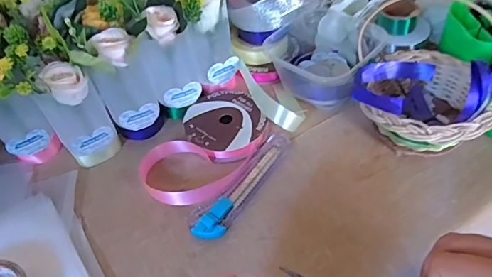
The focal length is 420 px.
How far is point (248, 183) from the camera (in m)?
0.42
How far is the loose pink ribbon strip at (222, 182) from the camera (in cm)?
44.1
